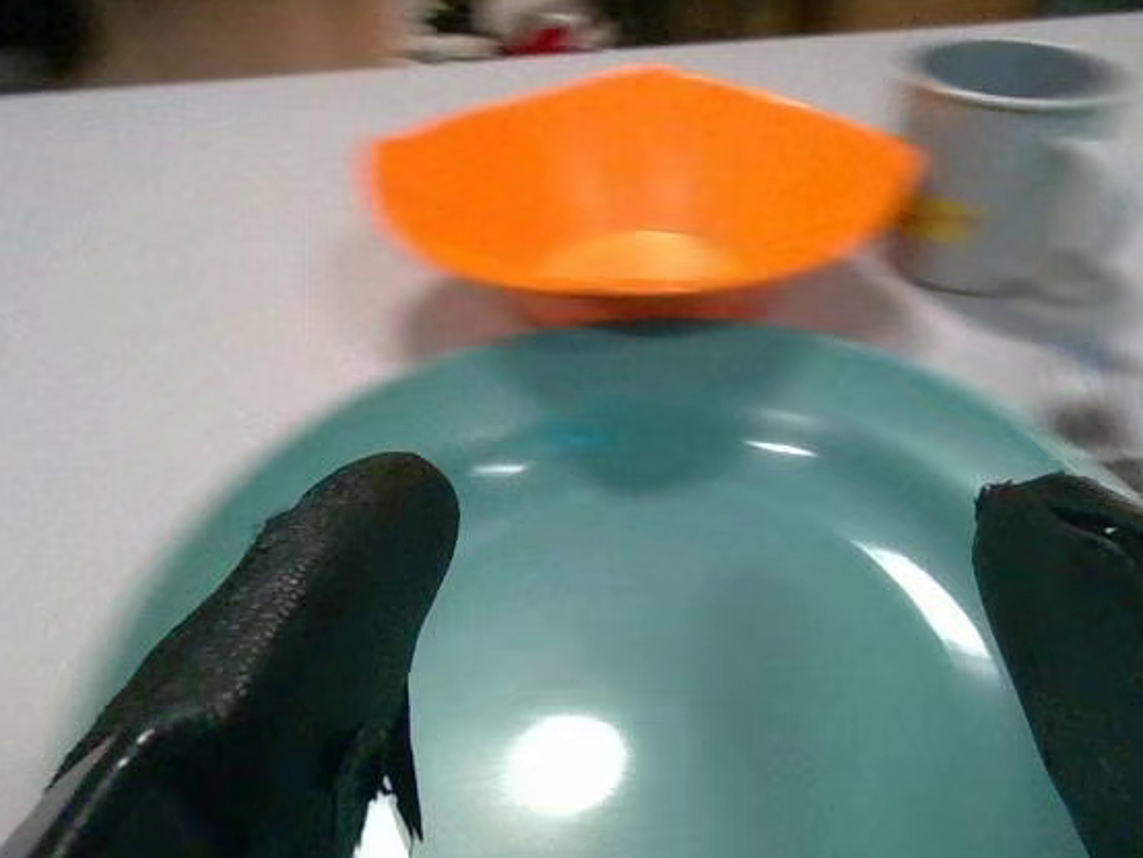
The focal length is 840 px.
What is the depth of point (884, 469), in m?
0.238
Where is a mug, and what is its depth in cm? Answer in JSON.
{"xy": [1028, 203], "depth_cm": 31.4}
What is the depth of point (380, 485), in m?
0.087
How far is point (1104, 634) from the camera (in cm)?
7.4
